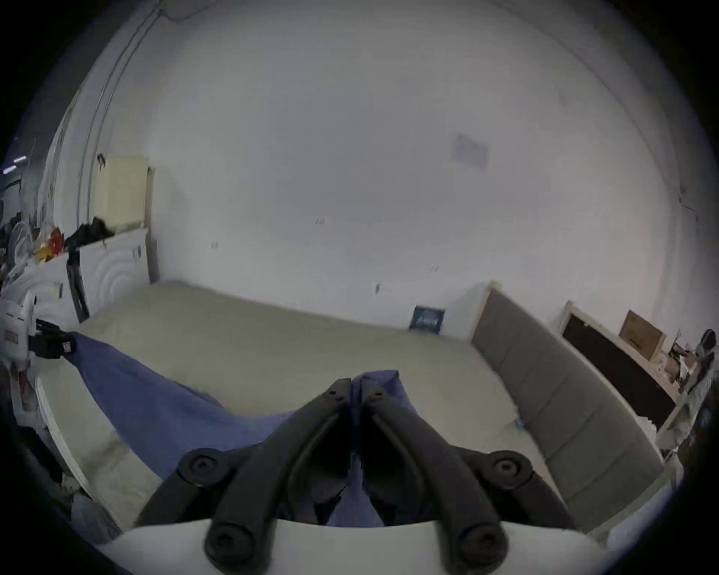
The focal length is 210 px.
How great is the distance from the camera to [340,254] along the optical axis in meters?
1.049

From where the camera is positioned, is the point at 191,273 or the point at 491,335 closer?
the point at 491,335

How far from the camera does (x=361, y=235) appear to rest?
1.020 metres

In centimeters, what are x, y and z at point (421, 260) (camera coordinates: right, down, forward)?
(31.8, -14.0, 105.0)

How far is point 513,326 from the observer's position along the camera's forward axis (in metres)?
0.713

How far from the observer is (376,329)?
44.67 inches

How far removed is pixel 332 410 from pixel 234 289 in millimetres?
1260

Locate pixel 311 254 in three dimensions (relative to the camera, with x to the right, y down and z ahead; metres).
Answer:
(-0.242, -0.171, 1.051)

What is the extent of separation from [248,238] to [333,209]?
0.490 metres

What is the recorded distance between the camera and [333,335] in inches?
40.59

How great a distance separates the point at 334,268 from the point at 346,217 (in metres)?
0.266

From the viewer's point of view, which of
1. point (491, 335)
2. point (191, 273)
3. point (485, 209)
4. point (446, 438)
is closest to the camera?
point (446, 438)

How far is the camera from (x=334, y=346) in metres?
0.945

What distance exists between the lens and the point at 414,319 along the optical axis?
3.752 ft

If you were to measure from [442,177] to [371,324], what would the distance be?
2.843ft

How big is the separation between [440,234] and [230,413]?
3.749 feet

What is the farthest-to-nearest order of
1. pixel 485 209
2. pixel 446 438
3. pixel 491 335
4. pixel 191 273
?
pixel 191 273 > pixel 485 209 > pixel 491 335 > pixel 446 438

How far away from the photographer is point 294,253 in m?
1.051

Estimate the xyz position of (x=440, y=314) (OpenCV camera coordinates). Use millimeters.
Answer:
(455, 149, 1133)

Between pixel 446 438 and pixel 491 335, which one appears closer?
pixel 446 438

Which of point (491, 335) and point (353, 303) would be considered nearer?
point (491, 335)

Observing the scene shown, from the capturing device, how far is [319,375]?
74.2 cm

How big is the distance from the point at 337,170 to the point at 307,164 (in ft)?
0.524
